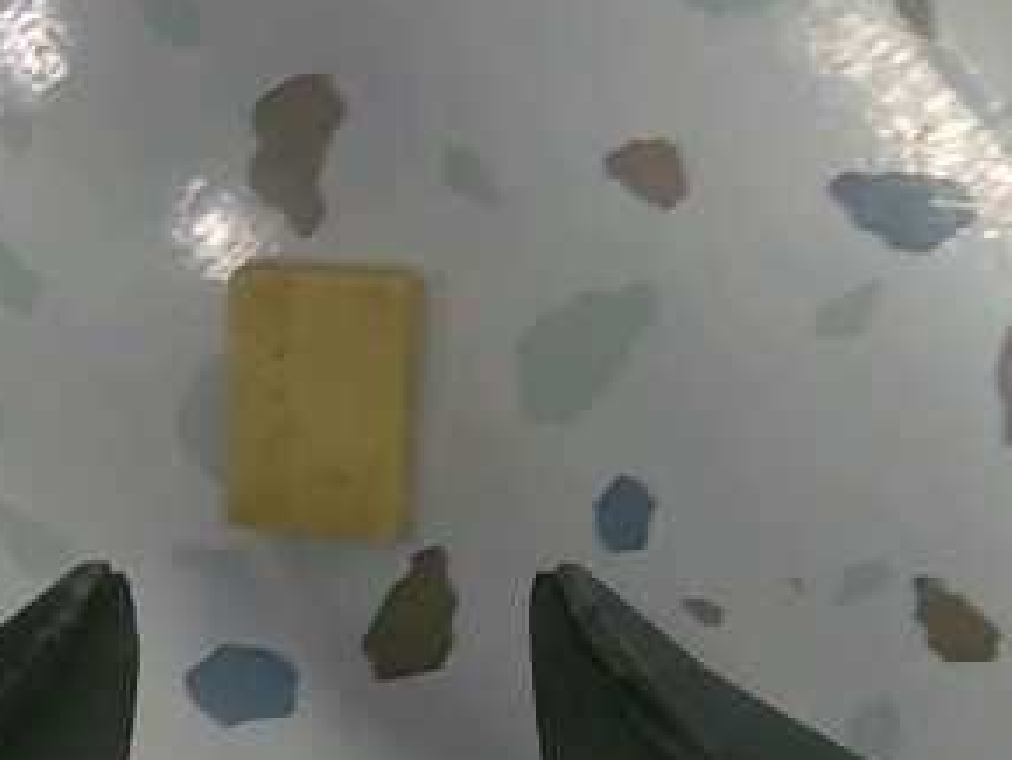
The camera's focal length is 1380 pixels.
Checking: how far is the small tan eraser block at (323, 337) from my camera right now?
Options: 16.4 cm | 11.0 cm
16.4 cm
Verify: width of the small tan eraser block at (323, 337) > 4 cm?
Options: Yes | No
No
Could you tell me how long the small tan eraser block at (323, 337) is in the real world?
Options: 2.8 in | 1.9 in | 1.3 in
1.3 in
